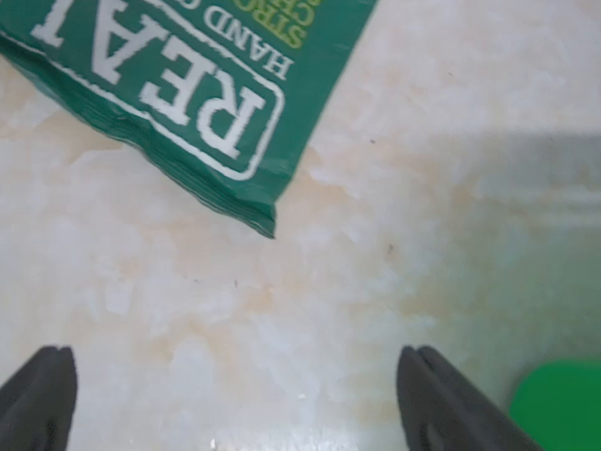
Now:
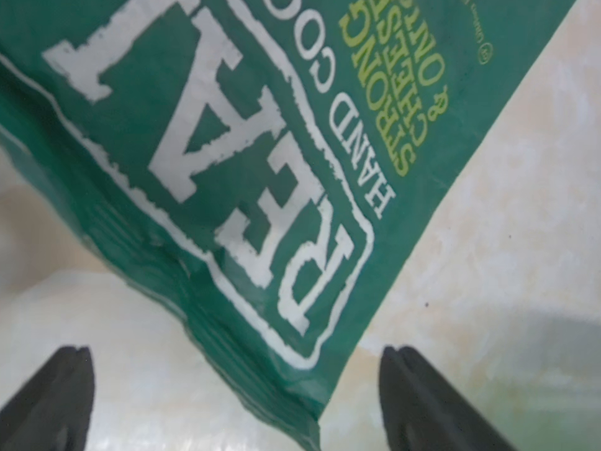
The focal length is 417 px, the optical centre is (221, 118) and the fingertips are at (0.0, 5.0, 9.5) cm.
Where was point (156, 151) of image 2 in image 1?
[92, 61]
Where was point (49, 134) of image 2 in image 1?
[48, 71]
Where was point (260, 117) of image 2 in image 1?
[146, 31]
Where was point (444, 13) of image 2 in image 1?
out of view
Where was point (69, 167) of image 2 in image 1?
[62, 84]
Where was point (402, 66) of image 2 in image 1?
out of view
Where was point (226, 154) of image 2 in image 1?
[130, 53]
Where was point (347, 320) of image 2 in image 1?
[276, 150]
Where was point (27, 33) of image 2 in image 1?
[22, 27]
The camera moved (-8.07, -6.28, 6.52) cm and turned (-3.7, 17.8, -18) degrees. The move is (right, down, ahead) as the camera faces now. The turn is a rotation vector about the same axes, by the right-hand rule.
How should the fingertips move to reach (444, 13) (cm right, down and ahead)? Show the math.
Same point in image 1: out of view, so can't triangulate
Depth: about 14.9 cm
Right of the camera: about 7.9 cm
Down from the camera: about -3.5 cm
Offset = (right, down, depth) - fingertips = (7.9, -3.5, 14.9) - (0.0, 5.0, 9.5) = (7.9, -8.5, 5.4) cm
Is that point where the fingertips would close? no
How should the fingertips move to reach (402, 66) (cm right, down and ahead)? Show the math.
Same point in image 1: out of view, so can't triangulate
Depth: about 14.3 cm
Right of the camera = (x - centre x) * depth / focal length = (402 - 221) * 14.3 / 417 = 6.2 cm
Down from the camera = (y - centre y) * depth / focal length = (66 - 118) * 14.3 / 417 = -1.8 cm
Offset = (right, down, depth) - fingertips = (6.2, -1.8, 14.3) - (0.0, 5.0, 9.5) = (6.2, -6.8, 4.8) cm
Is that point where the fingertips would close? no
